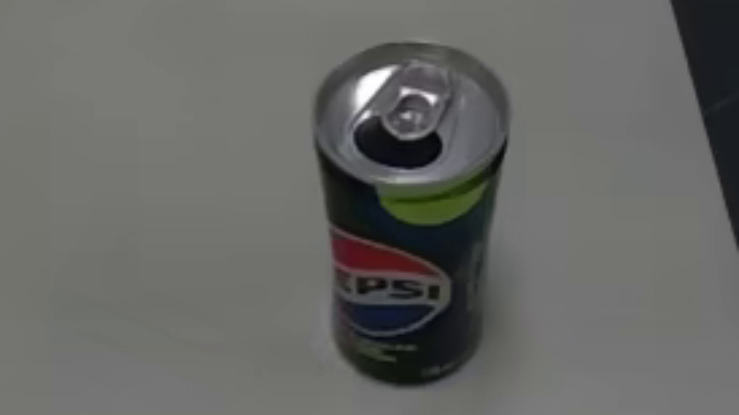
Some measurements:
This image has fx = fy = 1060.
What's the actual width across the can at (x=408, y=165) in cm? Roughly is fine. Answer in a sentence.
From the image, the width of the can at (x=408, y=165) is estimated at 4 cm.
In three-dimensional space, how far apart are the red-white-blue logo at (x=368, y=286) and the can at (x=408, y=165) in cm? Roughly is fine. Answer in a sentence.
distance from the red-white-blue logo at (x=368, y=286) to the can at (x=408, y=165) is roughly 5 cm
